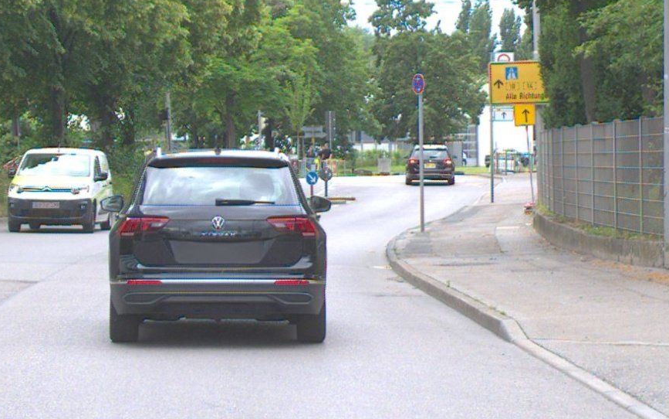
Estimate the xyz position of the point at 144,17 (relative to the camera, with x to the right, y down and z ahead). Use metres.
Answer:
(-4.70, -4.72, 65.40)

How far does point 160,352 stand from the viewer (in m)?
21.6

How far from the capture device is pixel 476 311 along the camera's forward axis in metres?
27.7

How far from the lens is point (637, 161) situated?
3580 centimetres

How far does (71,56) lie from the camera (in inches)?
3021

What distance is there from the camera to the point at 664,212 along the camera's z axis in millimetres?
33556

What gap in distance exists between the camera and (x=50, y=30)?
7286cm

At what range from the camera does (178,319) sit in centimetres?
2088

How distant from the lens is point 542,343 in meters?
22.2

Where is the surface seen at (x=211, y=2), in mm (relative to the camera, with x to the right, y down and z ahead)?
(-3626, -6035, 77703)

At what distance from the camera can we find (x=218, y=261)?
69.0 feet
